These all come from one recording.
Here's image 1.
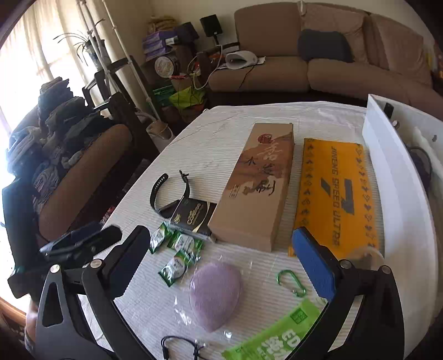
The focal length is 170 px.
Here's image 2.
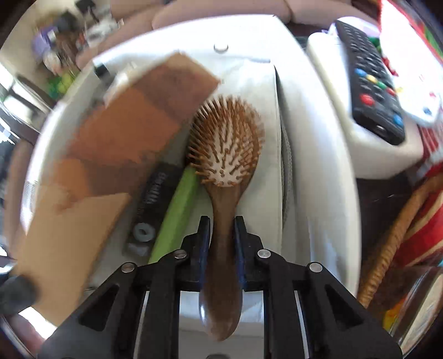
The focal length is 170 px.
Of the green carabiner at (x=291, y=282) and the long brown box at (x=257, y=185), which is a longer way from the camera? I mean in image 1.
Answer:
long brown box
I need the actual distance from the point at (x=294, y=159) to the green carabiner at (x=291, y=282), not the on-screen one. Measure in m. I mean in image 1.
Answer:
0.213
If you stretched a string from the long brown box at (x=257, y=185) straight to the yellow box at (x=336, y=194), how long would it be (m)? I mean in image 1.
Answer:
0.127
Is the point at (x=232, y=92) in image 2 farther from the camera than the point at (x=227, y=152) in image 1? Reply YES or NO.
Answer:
NO
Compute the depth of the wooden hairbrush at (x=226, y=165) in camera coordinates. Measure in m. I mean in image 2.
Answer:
0.125
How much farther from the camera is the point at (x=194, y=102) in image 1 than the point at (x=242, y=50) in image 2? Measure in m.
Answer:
1.015
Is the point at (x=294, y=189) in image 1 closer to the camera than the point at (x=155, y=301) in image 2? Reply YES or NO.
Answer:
NO
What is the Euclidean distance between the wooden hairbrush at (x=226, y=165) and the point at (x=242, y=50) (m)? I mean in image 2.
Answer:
0.197
